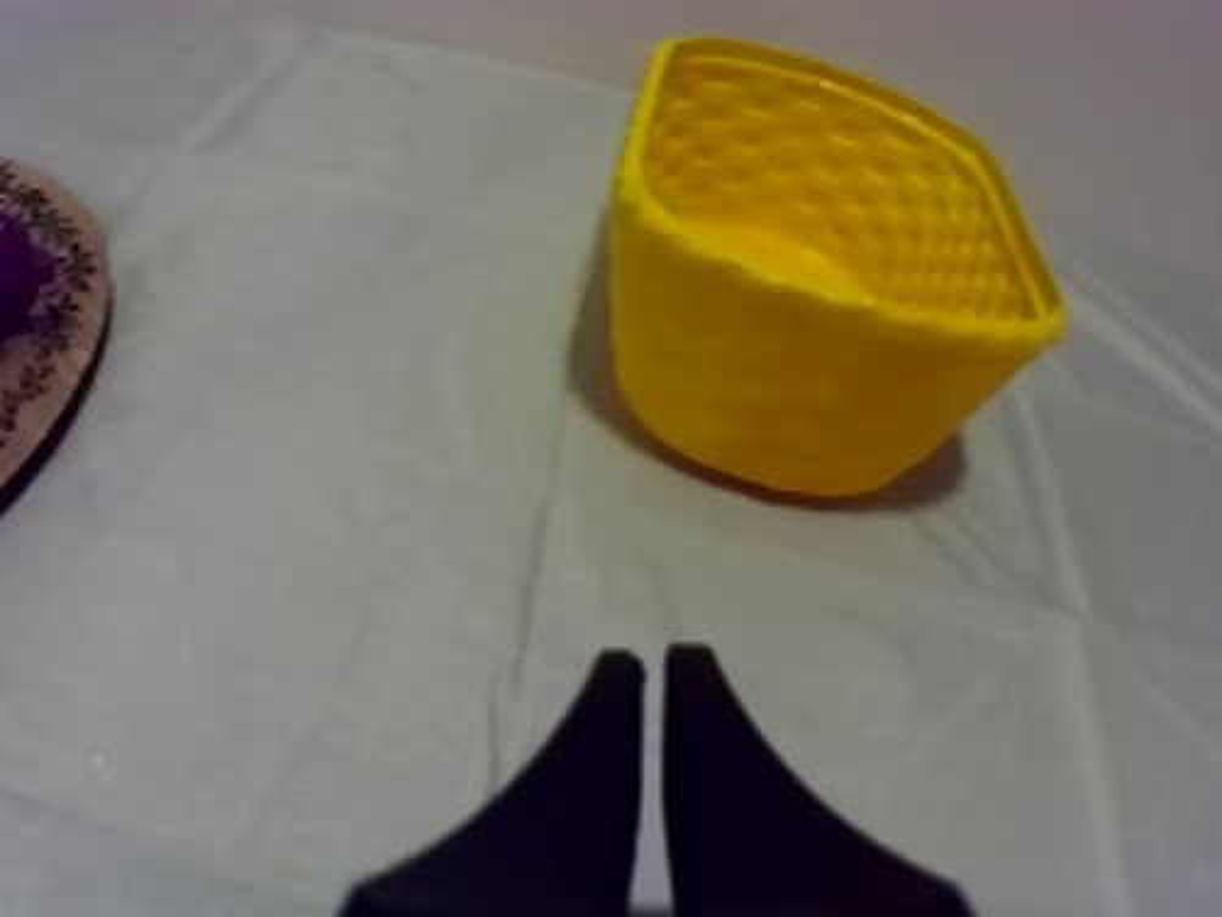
How wide must the gripper open to fit around the yellow basket seen at (837, 303)?
a) 339 millimetres b) 720 millimetres c) 160 millimetres d) 75 millimetres
c)

what is distance of the yellow basket seen at (837, 303) to the camera
a) 1054 millimetres b) 1981 millimetres c) 560 millimetres d) 298 millimetres
d)

